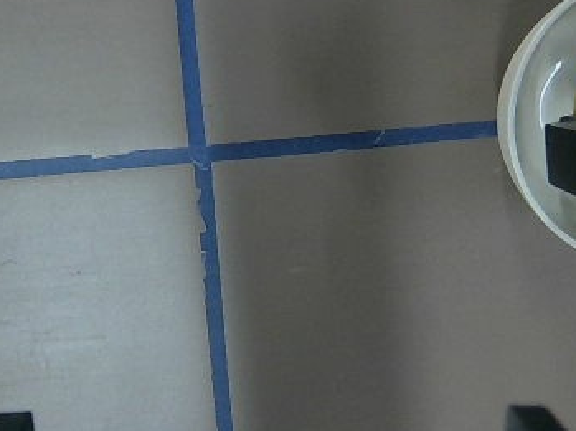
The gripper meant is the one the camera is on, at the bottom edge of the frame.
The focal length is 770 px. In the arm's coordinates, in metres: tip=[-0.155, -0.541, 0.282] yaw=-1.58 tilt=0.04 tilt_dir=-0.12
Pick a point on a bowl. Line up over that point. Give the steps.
Bowl: at (540, 81)
Going straight down, the gripper lands at: (229, 210)
Error right in the picture ≈ 0.177 m
Error up in the picture ≈ 0.071 m
Picture right, in the arm's axes = (cos(yaw), sin(yaw)) = (cos(-1.58), sin(-1.58)) = (-0.009, -1.000)
Picture up, in the arm's axes = (-sin(yaw), cos(yaw)) = (1.000, -0.009)
Move = error right * picture right + error up * picture up = 0.177 * (-0.009, -1.000) + 0.071 * (1.000, -0.009) = (0.069, -0.178) m
Goal = tip + move = (-0.155, -0.541) + (0.069, -0.178) = (-0.086, -0.719) m
Length of the move = sqrt(0.069^2 + (-0.178)^2) = 0.191 m
Lined up before the move (within 0.02 m)? 0.191 >= 0.02, so no
